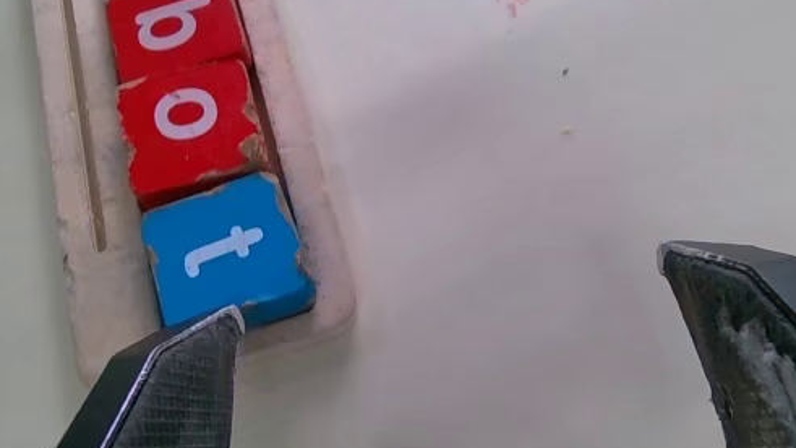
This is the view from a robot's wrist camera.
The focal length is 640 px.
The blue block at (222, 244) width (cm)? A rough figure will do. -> 3 cm
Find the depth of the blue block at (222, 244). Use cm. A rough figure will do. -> 13 cm
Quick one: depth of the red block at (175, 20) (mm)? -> 153 mm
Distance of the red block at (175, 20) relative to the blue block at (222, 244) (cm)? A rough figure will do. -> 6 cm
